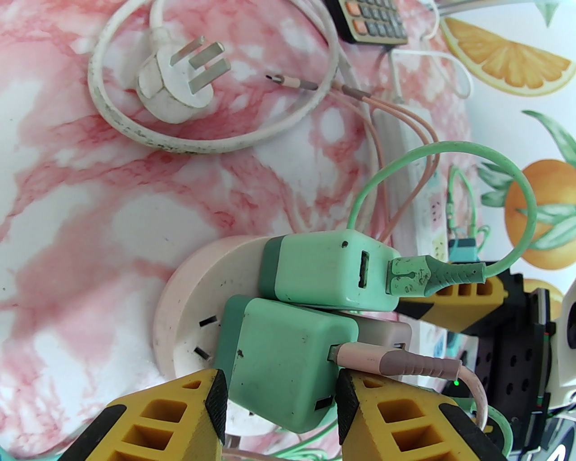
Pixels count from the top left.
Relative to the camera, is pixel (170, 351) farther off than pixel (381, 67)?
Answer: no
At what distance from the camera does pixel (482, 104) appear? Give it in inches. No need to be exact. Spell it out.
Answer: twenty inches
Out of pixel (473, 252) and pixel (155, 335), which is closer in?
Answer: pixel (155, 335)
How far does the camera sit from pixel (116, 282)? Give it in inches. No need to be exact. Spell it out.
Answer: five inches
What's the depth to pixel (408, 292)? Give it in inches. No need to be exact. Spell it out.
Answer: four inches
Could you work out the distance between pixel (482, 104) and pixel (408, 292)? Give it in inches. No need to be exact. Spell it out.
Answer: twenty-six inches
